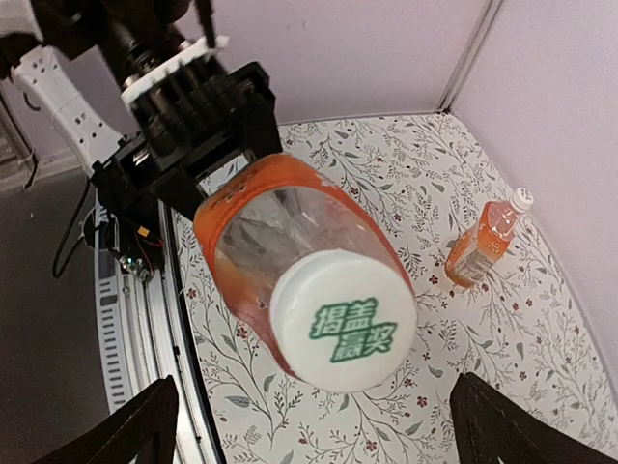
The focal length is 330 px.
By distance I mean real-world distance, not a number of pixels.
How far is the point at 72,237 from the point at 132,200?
16.8 cm

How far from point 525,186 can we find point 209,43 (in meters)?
0.747

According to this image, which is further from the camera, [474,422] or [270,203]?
[270,203]

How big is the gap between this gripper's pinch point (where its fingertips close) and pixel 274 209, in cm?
6.1

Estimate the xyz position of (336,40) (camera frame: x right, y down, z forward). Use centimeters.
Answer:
(5.0, -36.9, 56.7)

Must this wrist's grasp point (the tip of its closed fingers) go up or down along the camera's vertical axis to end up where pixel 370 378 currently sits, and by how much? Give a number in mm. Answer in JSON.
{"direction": "up", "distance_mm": 22}

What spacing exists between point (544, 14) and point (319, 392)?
80.8cm

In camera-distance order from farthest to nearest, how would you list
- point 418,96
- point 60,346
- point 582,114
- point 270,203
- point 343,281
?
point 418,96 → point 582,114 → point 60,346 → point 270,203 → point 343,281

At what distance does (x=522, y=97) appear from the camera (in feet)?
1.911

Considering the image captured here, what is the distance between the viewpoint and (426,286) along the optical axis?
0.501m

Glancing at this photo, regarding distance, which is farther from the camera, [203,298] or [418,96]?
[418,96]

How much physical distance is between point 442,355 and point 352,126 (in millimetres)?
488

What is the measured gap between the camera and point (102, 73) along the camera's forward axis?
449 millimetres

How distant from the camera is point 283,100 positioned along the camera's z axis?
65.2cm

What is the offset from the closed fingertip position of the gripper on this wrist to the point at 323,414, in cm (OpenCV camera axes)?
(1.5, 18.6, 28.9)

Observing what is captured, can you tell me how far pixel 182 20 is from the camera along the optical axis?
1.421ft

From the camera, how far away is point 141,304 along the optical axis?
0.421 metres

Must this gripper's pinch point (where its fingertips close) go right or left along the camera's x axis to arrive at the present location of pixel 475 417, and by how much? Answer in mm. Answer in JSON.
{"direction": "right", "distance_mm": 46}

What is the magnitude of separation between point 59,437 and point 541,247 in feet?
3.008

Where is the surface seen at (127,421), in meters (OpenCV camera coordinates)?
(-0.046, 0.048, 0.064)

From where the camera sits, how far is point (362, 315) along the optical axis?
6.1 centimetres

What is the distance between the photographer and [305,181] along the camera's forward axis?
11.5cm

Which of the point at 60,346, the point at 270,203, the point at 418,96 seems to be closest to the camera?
the point at 270,203

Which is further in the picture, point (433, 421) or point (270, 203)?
point (433, 421)

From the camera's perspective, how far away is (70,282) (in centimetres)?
41.4

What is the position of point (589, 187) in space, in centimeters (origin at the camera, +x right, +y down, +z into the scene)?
(54.7, -8.5, 48.0)

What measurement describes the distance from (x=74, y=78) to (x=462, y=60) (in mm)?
850
